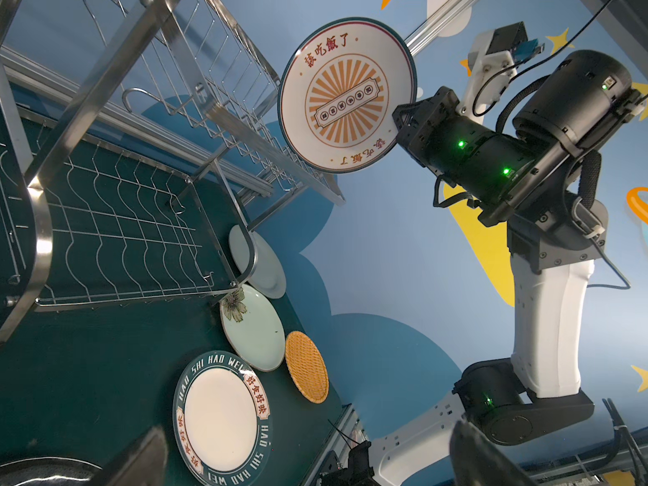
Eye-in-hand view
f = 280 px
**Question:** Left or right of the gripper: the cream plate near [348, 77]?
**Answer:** For the cream plate near [348, 77], it's right.

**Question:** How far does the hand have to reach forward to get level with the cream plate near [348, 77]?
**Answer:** 41.4cm more.

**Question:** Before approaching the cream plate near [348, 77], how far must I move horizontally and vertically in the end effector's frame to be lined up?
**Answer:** You'd move 5.8cm right and 13.7cm up.

